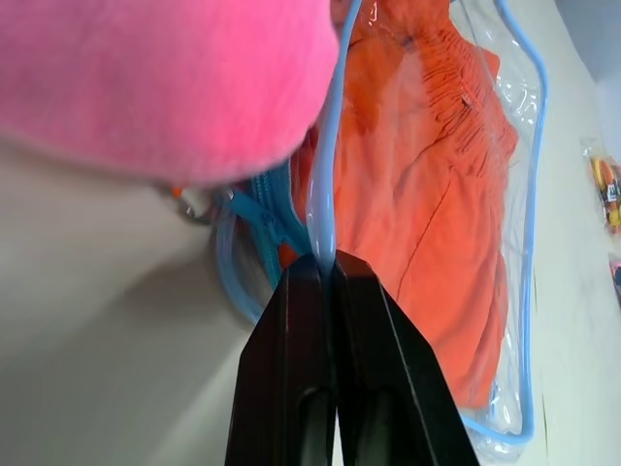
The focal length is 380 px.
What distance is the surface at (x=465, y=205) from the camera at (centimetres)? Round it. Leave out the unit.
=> 17
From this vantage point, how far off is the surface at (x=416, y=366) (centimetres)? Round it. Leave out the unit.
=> 6
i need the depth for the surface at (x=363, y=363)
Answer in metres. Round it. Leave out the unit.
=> 0.06
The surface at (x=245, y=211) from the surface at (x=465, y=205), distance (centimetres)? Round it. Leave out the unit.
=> 11
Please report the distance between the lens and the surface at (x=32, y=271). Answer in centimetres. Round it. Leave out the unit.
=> 8
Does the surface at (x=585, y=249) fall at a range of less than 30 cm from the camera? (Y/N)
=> N.
